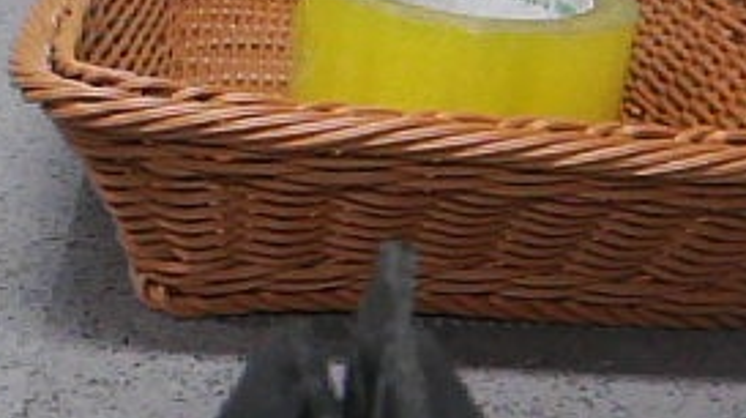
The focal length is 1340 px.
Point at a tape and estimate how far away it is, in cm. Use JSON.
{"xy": [416, 28], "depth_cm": 38.7}
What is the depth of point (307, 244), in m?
0.321
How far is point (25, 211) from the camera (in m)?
0.390
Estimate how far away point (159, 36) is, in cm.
50.0
